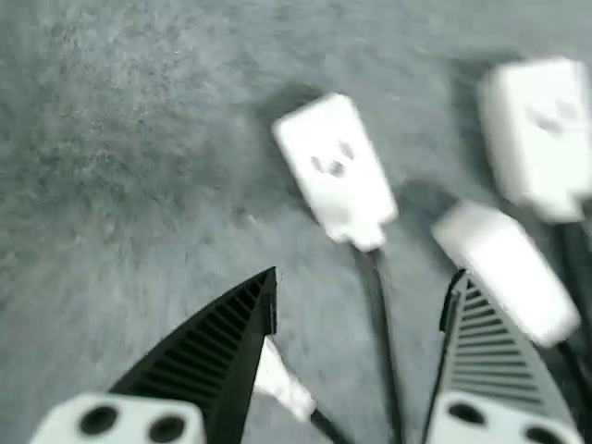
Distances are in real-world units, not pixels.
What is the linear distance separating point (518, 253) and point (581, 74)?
6.9cm

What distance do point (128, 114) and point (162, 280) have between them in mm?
71

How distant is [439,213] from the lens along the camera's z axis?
17.2 cm

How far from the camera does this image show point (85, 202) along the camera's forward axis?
176 millimetres

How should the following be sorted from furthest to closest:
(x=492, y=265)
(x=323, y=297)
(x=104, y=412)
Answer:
(x=323, y=297), (x=492, y=265), (x=104, y=412)

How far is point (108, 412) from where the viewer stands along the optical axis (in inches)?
2.93

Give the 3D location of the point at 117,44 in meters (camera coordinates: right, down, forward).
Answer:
(-0.073, -0.073, 0.172)

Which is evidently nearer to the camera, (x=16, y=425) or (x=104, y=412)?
(x=104, y=412)

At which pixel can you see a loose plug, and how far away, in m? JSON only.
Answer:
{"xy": [282, 389], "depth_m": 0.168}

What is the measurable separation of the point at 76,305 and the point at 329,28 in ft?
0.514

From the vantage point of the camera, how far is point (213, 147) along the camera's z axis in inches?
6.81

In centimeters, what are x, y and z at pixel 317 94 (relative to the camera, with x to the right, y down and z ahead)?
(0.9, -5.2, 17.1)

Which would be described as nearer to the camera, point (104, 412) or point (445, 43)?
point (104, 412)

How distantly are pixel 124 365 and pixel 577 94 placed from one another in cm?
20.9

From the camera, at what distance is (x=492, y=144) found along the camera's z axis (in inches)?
6.67

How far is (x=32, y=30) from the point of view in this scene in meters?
0.172

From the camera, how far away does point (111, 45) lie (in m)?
0.172

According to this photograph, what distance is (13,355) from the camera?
182 millimetres
